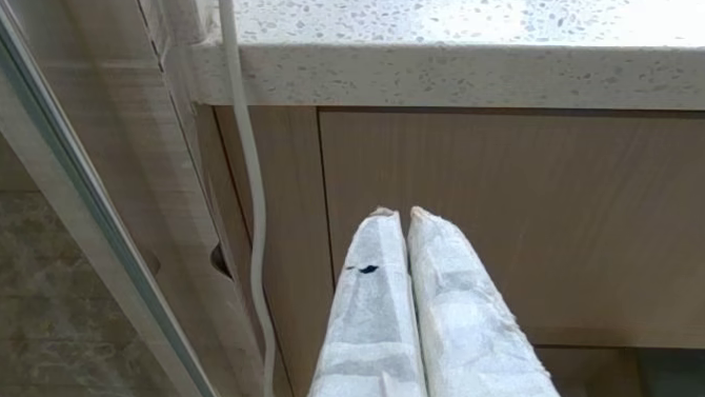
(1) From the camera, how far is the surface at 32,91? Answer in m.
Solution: about 0.26 m
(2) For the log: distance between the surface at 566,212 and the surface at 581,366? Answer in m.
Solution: about 0.32 m
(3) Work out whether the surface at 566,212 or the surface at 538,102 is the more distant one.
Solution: the surface at 566,212
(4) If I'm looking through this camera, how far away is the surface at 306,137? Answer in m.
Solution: about 0.40 m
